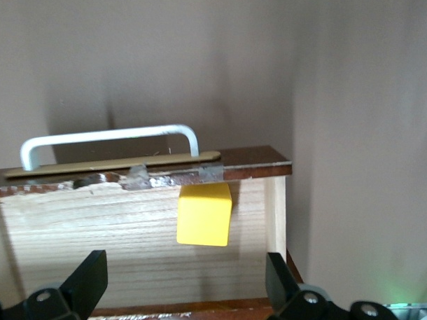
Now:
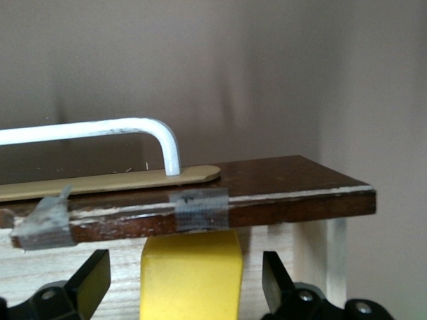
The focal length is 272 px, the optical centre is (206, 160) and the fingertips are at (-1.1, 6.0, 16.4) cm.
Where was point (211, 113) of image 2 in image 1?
[215, 113]
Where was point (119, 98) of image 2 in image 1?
[150, 102]
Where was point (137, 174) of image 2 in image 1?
[175, 155]
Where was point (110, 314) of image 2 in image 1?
[153, 240]
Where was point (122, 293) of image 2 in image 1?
[160, 228]
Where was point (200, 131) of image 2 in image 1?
[208, 126]
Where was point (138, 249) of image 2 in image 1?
[172, 200]
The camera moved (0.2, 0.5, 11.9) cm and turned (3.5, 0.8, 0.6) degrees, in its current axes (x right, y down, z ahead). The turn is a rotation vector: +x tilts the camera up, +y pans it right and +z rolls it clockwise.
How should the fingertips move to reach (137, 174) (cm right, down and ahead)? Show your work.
Same point in image 1: (175, 155)
Lens distortion: small
Corrected for the turn = (175, 155) rotated by (-3.5, -0.8, -0.6) degrees = (171, 172)
Shift in x = 171 - 137 = 34 px
Pixels from centre = 171 - 206 = -35 px
Depth = (focal length · move right - pixels from centre · move ahead) / shift = (272 · 0.2 - (-35) · 11.9) / 34 = (54.4 - (-416.5)) / 34 = 470.9 / 34 = 13.8 cm
Right of the camera = (x - centre x) · depth / focal length = (137 - 206) · 13.8 / 272 = -3.5 cm
Down from the camera = (y - centre y) · depth / focal length = (174 - 160) · 13.8 / 272 = 0.7 cm
From the fingertips = (right, down, depth) - fingertips = (-3.5, 0.7, 13.8) - (-1.1, 6.0, 16.4) = (-2.4, -5.3, -2.6) cm
If I closed now, would that point be between the fingertips? no
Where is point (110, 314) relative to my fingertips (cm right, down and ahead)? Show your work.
Same point in image 1: (153, 240)
Lens distortion: small
Corrected for the turn = (153, 240) rotated by (-3.5, -0.8, -0.6) degrees = (149, 259)
Shift in y = 259 - 314 = -55 px
Pixels from centre = 259 - 160 = 99 px
Depth = (focal length · move down - pixels from centre · move ahead) / shift = (272 · 0.5 - 99 · 11.9) / (-55) = (136 - 1178.1) / (-55) = -1042.1 / (-55) = 18.9 cm
Right of the camera ≈ -6.8 cm
Down from the camera ≈ 10.9 cm
From the fingertips = (right, down, depth) - fingertips = (-6.8, 10.9, 18.9) - (-1.1, 6.0, 16.4) = (-5.7, 4.9, 2.5) cm
If I closed now, would that point be between the fingertips? no
